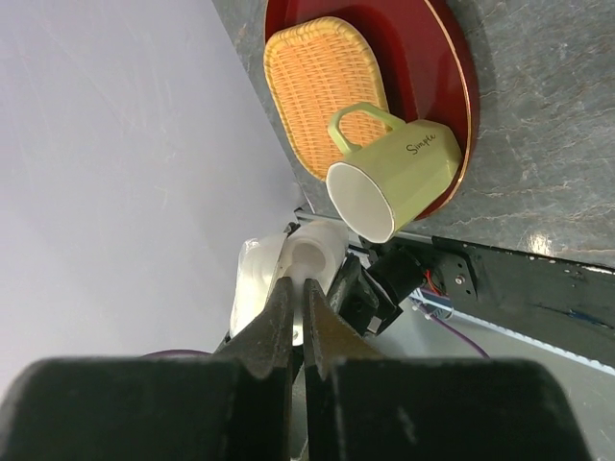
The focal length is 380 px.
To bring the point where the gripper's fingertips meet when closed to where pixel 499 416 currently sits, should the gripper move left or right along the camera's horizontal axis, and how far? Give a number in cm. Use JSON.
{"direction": "right", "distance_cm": 1.8}

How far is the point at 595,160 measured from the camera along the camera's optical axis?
269 millimetres

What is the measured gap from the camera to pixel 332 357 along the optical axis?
0.073 metres

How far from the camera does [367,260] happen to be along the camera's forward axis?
0.626 metres

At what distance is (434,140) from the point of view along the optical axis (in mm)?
326

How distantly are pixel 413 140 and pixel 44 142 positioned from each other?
53.7 centimetres

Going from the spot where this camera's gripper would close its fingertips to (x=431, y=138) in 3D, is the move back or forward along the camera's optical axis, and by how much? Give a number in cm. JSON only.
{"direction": "forward", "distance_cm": 17.7}

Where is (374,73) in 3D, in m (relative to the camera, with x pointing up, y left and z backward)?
(0.149, -0.065, -0.353)

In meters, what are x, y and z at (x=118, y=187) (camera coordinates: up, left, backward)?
(0.071, 0.306, -0.611)

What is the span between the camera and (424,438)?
0.030 metres

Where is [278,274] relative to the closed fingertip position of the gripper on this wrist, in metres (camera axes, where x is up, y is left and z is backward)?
(0.004, 0.009, -0.001)

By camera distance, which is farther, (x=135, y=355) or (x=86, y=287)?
(x=135, y=355)

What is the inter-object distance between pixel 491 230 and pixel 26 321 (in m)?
0.665

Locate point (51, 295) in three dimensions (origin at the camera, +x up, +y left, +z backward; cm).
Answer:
(-10.1, 40.0, -58.5)

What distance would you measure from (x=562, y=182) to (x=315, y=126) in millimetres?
297

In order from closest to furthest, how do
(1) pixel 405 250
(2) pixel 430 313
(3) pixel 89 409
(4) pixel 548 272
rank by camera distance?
1. (3) pixel 89 409
2. (4) pixel 548 272
3. (1) pixel 405 250
4. (2) pixel 430 313

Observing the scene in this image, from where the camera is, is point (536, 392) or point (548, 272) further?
point (548, 272)

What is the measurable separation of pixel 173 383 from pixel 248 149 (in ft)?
2.309

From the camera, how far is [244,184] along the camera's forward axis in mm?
717

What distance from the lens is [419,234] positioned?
485 mm

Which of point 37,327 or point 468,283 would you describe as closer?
point 468,283

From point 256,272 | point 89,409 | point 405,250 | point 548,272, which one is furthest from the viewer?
point 405,250

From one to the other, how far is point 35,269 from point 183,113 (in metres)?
0.339

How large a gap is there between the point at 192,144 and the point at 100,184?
0.164m

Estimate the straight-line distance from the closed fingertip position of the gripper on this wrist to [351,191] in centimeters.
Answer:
21.8

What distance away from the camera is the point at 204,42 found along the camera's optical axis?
0.643 m

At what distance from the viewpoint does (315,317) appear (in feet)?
0.322
